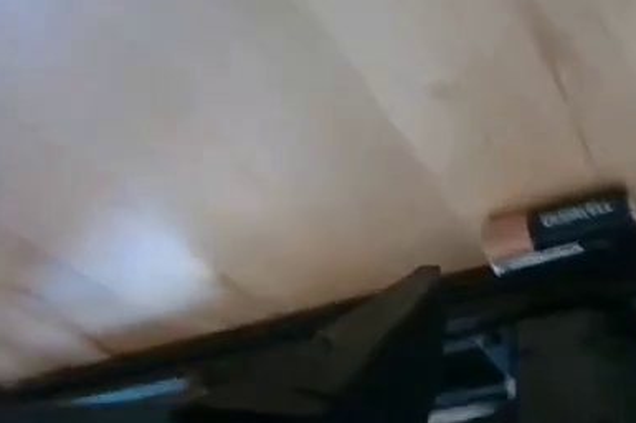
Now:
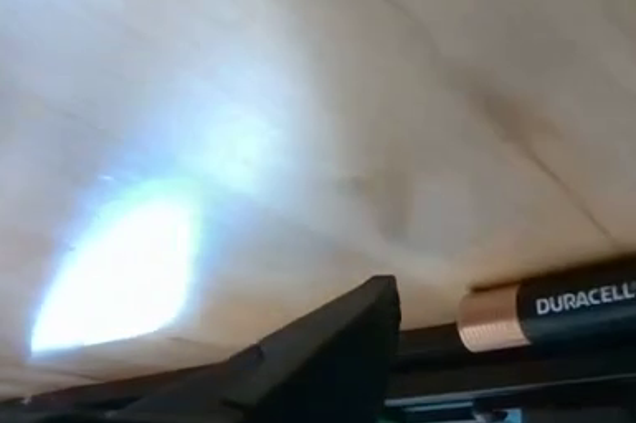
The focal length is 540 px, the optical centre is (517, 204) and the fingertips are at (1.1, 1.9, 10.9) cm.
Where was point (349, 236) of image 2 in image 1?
[424, 148]
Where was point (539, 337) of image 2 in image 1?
[543, 261]
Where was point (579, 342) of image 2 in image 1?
[569, 264]
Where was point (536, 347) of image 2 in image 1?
[540, 269]
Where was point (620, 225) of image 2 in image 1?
[603, 154]
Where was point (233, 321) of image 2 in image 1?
[287, 257]
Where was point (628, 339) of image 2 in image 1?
[602, 262]
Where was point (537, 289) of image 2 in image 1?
[542, 214]
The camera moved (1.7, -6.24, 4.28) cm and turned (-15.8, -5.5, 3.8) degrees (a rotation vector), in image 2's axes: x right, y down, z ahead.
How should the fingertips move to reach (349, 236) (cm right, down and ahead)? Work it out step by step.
Match in image 1: (424, 148)
Lens distortion: small
Without the rotation = (424, 148) rotated by (15.8, 5.5, -3.8) degrees = (464, -4)
Shift in y = -4 - 236 = -240 px
Pixels from centre = -4 - 204 = -208 px
Depth = (focal length * move down - pixels from centre * move ahead) / shift = (540 * (-6.24) - (-208) * 4.28) / (-240) = (-3369.6 - (-890.24)) / (-240) = -2479.36 / (-240) = 10.3 cm
Right of the camera = (x - centre x) * depth / focal length = (349 - 517) * 10.3 / 540 = -3.2 cm
Down from the camera = (y - centre y) * depth / focal length = (236 - 204) * 10.3 / 540 = 0.6 cm
From the fingertips = (right, down, depth) - fingertips = (-3.2, 0.6, 10.3) - (1.1, 1.9, 10.9) = (-4.3, -1.3, -0.6) cm
Would closing now pinch that exact spot? maybe
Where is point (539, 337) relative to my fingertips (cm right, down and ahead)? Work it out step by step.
Match in image 1: (543, 261)
Lens distortion: small
Without the rotation = (543, 261) rotated by (15.8, 5.5, -3.8) degrees = (595, 107)
Shift in y = 107 - 337 = -230 px
Pixels from centre = 107 - 204 = -97 px
Depth = (focal length * move down - pixels from centre * move ahead) / shift = (540 * (-6.24) - (-97) * 4.28) / (-230) = (-3369.6 - (-415.16)) / (-230) = -2954.44 / (-230) = 12.8 cm
Right of the camera = (x - centre x) * depth / focal length = (539 - 517) * 12.8 / 540 = 0.5 cm
Down from the camera = (y - centre y) * depth / focal length = (337 - 204) * 12.8 / 540 = 3.2 cm
From the fingertips = (right, down, depth) - fingertips = (0.5, 3.2, 12.8) - (1.1, 1.9, 10.9) = (-0.6, 1.3, 1.9) cm
Would closing now pinch that exact spot? no
